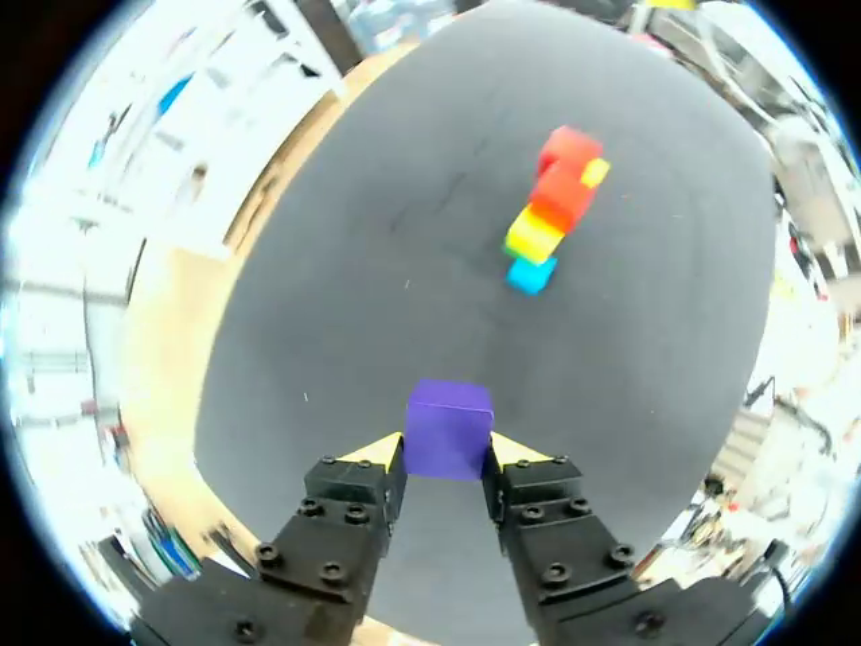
Question: What's the z-distance of the purple cube seen at <450, 413> from the camera? I need it in millimetres.
Answer: 95

Question: From this photo, how wide is the purple cube seen at <450, 413>? I need it in millimetres.
Answer: 30

Question: depth of the smooth red cube seen at <569, 147>
I need it in millimetres.
Answer: 137

